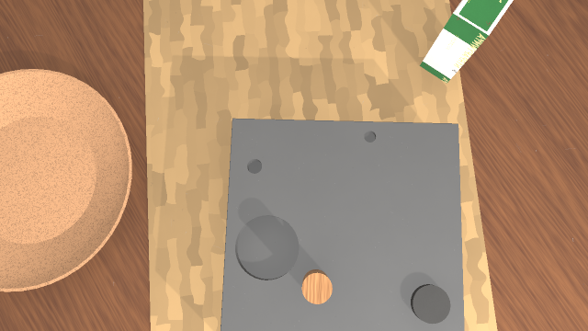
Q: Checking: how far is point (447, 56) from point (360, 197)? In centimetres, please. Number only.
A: 14.2
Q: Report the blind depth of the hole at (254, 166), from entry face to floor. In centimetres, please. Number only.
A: 1.0
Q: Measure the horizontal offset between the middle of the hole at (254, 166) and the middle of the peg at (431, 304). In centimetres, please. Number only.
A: 16.4
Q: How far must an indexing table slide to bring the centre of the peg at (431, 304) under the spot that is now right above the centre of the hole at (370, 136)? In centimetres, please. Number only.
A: 13.1
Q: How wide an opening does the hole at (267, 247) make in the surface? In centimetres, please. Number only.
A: 4.8
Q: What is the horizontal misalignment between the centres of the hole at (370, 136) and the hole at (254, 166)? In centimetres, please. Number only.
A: 9.3
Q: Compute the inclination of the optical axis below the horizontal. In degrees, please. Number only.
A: 80
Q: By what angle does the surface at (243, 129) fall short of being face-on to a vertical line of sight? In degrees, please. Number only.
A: 0
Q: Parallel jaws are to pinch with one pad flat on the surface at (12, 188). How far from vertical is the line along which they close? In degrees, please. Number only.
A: 0
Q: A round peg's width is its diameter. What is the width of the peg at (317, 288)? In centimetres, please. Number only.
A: 2.0
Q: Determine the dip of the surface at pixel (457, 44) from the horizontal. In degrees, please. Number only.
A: 90
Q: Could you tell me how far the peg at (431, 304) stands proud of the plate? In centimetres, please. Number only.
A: 0.7
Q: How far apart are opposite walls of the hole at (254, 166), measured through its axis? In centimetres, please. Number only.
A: 1.2
